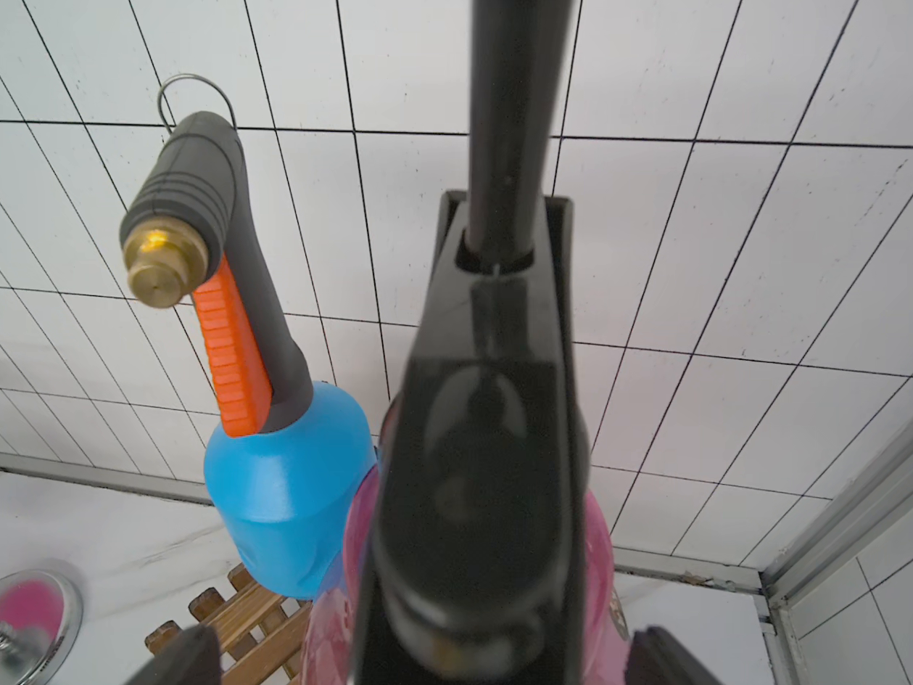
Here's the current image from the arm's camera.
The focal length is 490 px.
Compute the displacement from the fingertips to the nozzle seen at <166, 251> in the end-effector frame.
For the jaws to reach the nozzle seen at <166, 251>, they need to travel 7 centimeters left, 6 centimeters up and 7 centimeters forward.

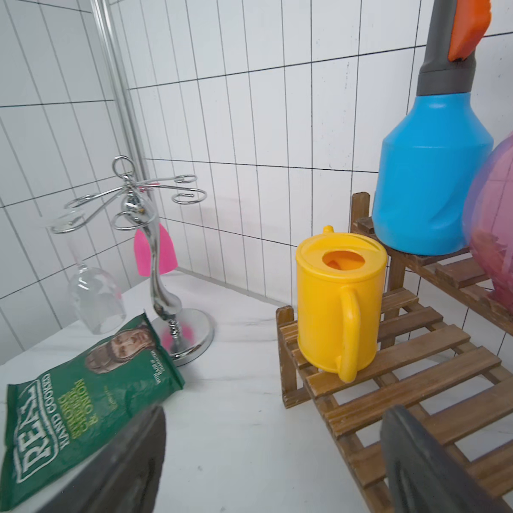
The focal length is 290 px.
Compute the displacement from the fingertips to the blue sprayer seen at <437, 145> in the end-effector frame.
For the jaws to reach the blue sprayer seen at <437, 145>, they need to travel 13 centimeters right, 6 centimeters up and 19 centimeters forward.

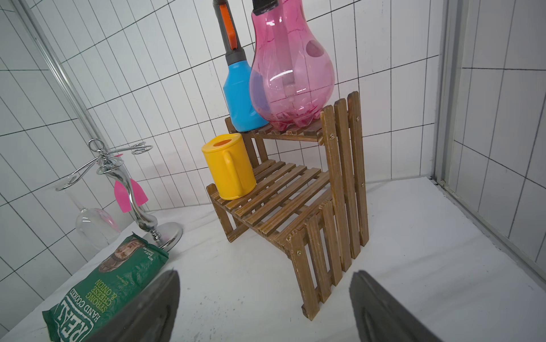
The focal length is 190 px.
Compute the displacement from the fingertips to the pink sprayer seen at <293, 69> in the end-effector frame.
For the jaws to reach the pink sprayer seen at <293, 69>, they need to travel 4 centimeters right, 9 centimeters up and 25 centimeters forward.

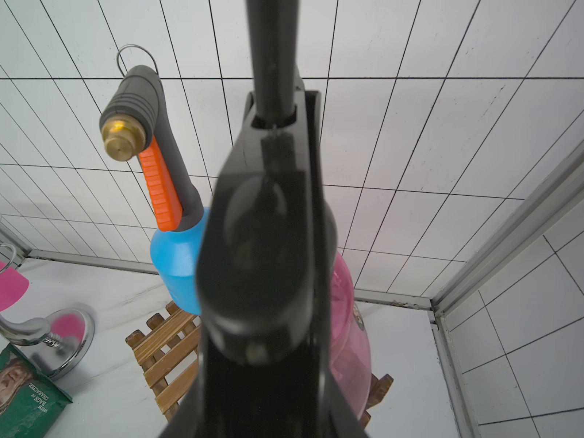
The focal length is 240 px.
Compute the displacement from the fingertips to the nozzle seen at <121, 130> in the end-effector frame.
For the jaws to reach the nozzle seen at <121, 130>, they need to travel 8 centimeters left, 7 centimeters up and 7 centimeters forward.

